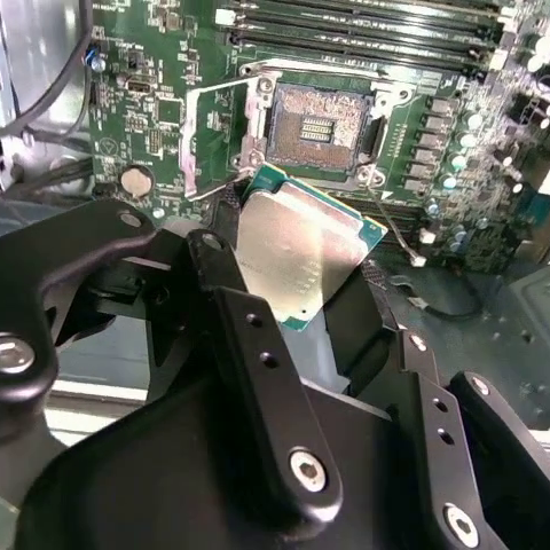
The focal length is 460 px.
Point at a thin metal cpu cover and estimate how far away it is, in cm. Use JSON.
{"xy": [301, 241], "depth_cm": 14.7}
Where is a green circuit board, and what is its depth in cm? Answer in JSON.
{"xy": [291, 77], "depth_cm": 26.5}
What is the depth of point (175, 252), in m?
0.116
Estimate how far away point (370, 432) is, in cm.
8.9
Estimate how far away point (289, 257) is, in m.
0.150
